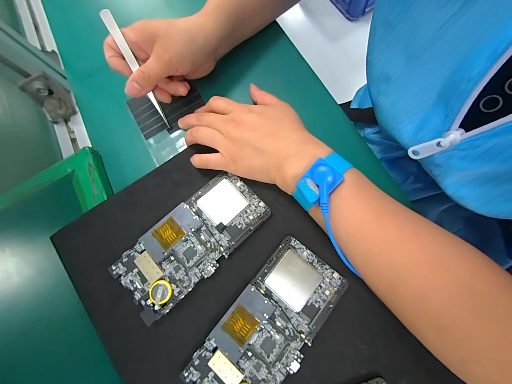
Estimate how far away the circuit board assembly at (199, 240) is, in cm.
22.7
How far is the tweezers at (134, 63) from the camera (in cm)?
25.5
